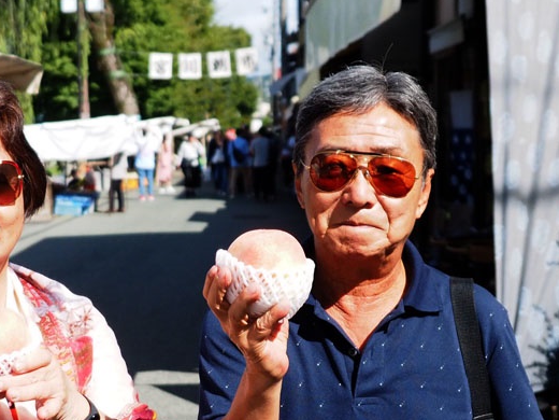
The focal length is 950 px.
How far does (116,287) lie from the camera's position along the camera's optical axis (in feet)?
39.3

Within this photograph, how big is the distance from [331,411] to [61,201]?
74.3 feet

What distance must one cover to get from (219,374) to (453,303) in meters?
0.52

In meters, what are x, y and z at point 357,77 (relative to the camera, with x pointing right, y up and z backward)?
(0.17, 0.28, -2.08)

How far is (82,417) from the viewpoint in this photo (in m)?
1.65

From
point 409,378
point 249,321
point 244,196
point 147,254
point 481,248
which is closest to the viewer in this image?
point 249,321

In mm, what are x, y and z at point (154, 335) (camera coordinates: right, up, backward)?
(-1222, -1224, -9201)

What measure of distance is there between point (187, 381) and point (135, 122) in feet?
72.7

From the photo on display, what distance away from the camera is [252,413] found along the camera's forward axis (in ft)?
5.46

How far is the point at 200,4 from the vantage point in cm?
6979

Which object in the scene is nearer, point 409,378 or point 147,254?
point 409,378

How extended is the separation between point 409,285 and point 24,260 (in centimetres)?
1272

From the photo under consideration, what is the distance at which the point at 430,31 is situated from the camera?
465 inches

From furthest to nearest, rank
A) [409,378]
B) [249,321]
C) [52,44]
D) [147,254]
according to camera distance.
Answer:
[52,44] → [147,254] → [409,378] → [249,321]

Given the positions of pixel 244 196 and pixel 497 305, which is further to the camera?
pixel 244 196

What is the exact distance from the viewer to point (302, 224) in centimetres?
1744

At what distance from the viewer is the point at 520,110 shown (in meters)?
5.58

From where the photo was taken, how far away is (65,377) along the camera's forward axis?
5.35 feet

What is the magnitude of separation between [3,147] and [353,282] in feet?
2.56

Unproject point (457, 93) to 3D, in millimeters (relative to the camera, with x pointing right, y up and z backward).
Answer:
(1899, 1248, -10491)

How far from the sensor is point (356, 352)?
6.38ft

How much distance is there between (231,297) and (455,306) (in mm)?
668

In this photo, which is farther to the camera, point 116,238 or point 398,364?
point 116,238
